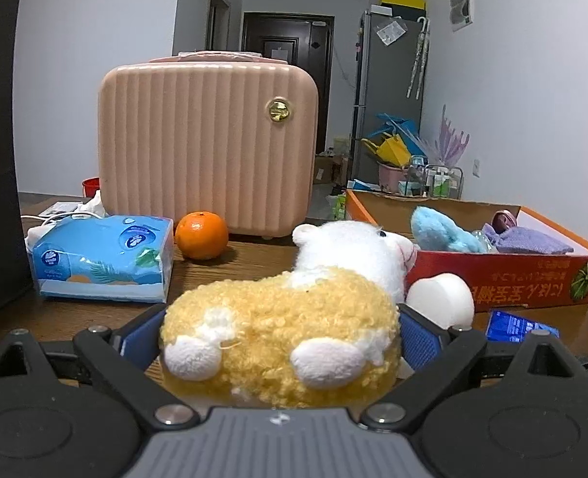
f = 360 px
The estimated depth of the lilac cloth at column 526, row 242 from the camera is 14.4 in.
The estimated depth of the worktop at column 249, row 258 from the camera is 17.3 in.
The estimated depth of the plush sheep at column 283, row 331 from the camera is 4.3 in.
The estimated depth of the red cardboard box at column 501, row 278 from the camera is 13.0 in.
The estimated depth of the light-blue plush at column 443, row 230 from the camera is 12.8 in.
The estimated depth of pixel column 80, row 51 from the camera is 88.6 in.
